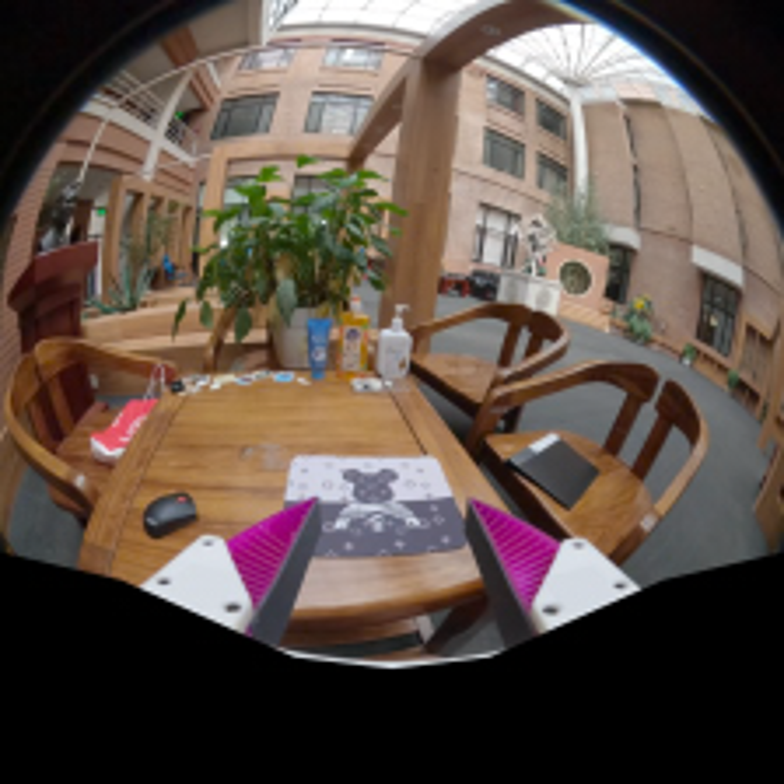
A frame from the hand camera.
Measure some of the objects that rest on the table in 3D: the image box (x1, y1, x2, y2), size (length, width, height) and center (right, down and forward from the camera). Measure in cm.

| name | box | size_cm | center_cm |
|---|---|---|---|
| black computer mouse | [144, 494, 196, 539] | [9.1, 4.8, 3.3] | [-30.9, 17.3, 31.1] |

